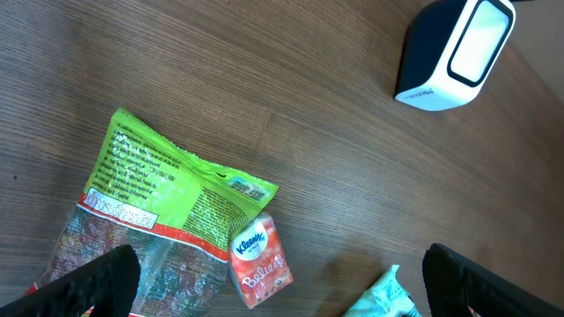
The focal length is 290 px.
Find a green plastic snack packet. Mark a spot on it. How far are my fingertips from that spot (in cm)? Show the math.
Where the fingertips would meet: at (279, 260), depth ≈ 9.5 cm
Green plastic snack packet: at (167, 202), depth ≈ 20.9 cm
Forward = object depth - fingertip depth = 20.9 - 9.5 = 11.4 cm
Right of the fingertips ≈ -8.3 cm
Down from the fingertips ≈ -0.2 cm
Straight-line distance = √(forward² + right² + down²) = √(11.4² + (-8.3)² + (-0.2)²) = 14.1 cm
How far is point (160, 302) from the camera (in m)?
0.223
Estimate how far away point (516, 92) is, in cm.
51.4
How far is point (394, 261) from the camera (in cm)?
39.3
